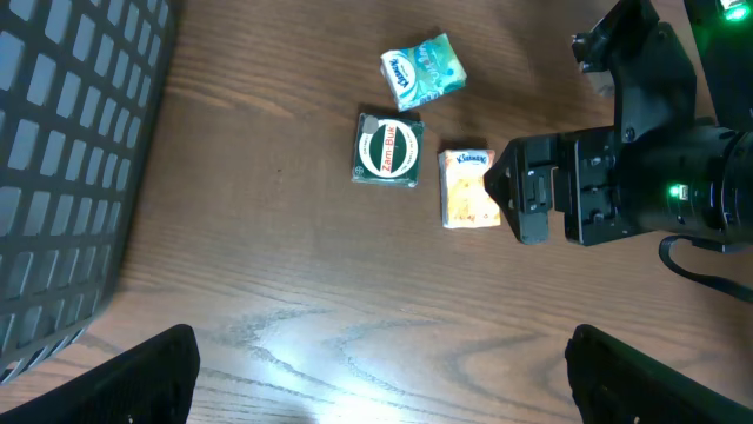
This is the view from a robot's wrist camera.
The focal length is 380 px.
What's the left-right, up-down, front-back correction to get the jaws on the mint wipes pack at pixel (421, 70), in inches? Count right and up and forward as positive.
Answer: [1.6, 1.4, 12.2]
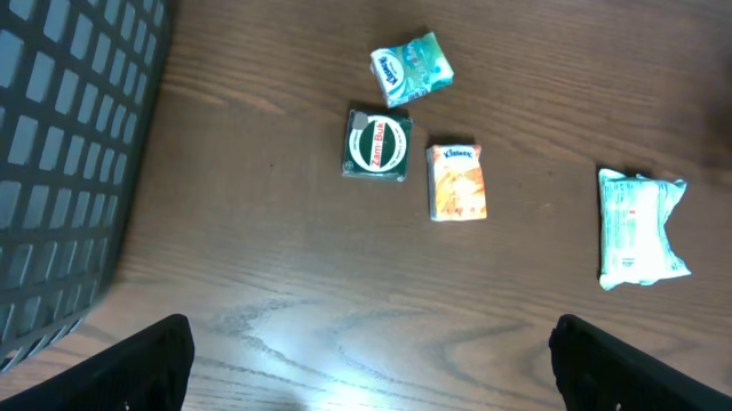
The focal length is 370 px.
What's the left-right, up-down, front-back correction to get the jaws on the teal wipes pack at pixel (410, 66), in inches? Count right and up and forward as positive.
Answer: [1.6, 1.4, 12.2]
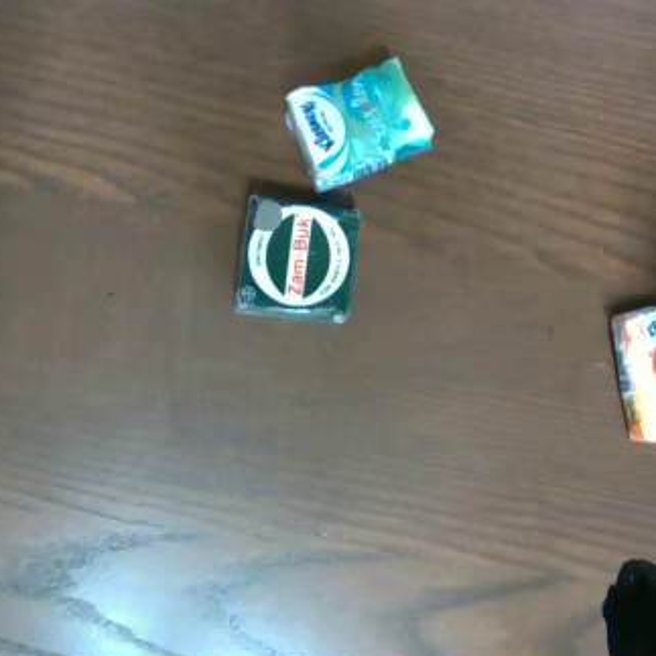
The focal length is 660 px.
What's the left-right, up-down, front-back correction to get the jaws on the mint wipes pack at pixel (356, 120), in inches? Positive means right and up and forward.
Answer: [1.6, 1.4, 12.1]
